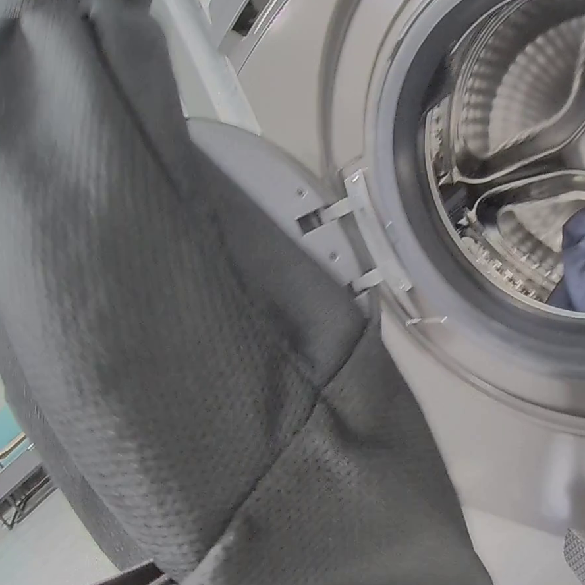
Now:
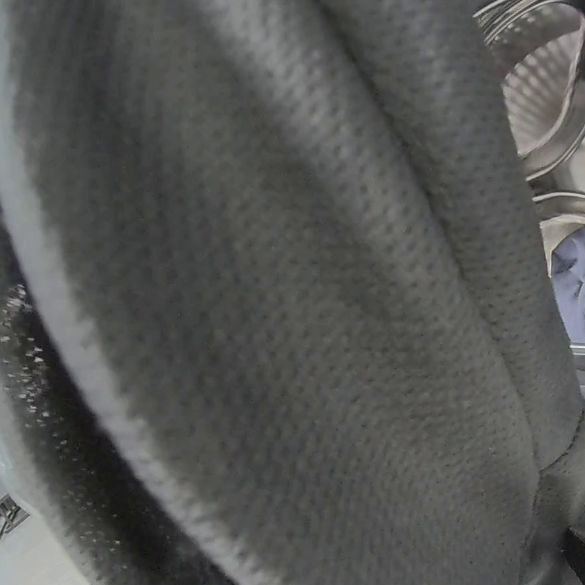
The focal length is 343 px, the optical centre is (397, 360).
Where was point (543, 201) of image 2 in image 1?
[550, 180]
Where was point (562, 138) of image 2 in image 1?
[571, 117]
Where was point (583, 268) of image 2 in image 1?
out of view
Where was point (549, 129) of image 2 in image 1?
[559, 108]
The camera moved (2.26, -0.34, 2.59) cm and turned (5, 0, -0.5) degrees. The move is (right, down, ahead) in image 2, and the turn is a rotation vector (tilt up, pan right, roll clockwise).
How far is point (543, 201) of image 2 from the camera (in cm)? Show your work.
Same point in image 1: (550, 180)
Lens distortion: too large to triangulate
Depth by eye ≈ 43.8 cm
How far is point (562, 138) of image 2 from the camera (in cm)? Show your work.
Same point in image 1: (571, 117)
Lens distortion: too large to triangulate
Depth by eye ≈ 37.0 cm
